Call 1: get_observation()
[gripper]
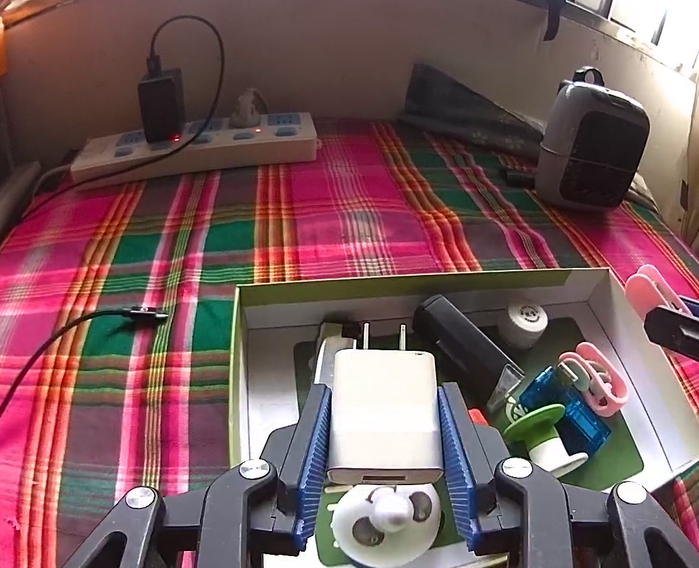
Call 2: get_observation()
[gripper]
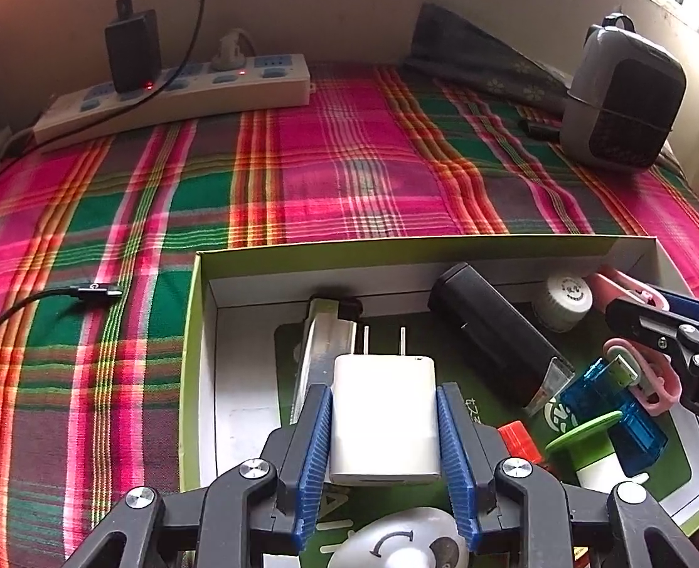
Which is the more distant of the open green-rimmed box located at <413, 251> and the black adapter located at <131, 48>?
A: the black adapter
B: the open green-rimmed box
A
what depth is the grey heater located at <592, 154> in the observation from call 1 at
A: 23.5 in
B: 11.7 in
B
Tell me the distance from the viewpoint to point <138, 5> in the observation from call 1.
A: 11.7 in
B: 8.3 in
A
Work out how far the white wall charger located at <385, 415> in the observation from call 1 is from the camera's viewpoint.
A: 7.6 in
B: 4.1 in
B
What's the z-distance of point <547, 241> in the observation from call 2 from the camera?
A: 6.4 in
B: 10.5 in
A
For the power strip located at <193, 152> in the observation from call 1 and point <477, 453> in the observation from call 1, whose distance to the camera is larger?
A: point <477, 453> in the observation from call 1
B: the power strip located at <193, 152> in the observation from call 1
B
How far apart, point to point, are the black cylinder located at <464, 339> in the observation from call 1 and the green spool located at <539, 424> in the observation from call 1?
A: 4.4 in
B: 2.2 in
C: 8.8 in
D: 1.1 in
B
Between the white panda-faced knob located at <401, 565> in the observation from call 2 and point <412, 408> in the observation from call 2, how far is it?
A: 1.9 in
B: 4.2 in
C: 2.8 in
A
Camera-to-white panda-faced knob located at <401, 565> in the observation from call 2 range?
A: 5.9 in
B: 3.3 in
B
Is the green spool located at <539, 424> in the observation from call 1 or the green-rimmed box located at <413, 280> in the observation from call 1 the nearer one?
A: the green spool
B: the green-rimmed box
A
